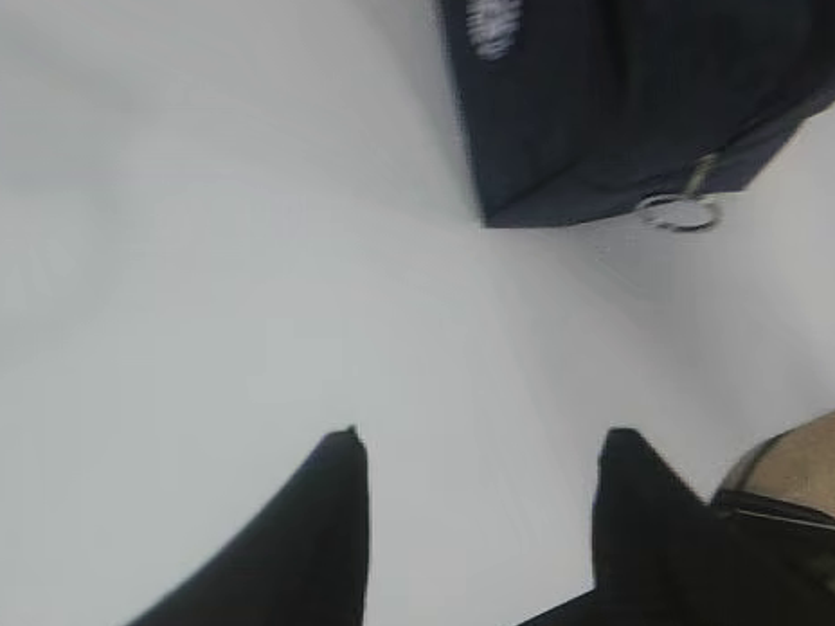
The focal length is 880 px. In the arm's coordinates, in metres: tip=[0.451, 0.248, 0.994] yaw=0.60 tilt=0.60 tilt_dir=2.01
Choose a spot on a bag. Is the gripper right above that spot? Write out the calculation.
Bag: pixel (700, 2)
Spot straight below the gripper: (406, 482)
Offset right in the image: about 0.071 m
Offset up in the image: about 0.131 m
Image right, in the arm's axes = (cos(yaw), sin(yaw)) = (cos(0.60), sin(0.60)) = (0.825, 0.565)
Image up, in the arm's axes = (-sin(yaw), cos(yaw)) = (-0.565, 0.825)
Move = offset right * image right + offset up * image up = 0.071 * (0.825, 0.565) + 0.131 * (-0.565, 0.825) = (-0.015, 0.148) m
Goal = tip + move = (0.451, 0.248) + (-0.015, 0.148) = (0.436, 0.396) m
Distance to move = sqrt((-0.015)^2 + 0.148^2) = 0.149 m
Lined up (within 0.02 m)? 0.149 >= 0.02, so no
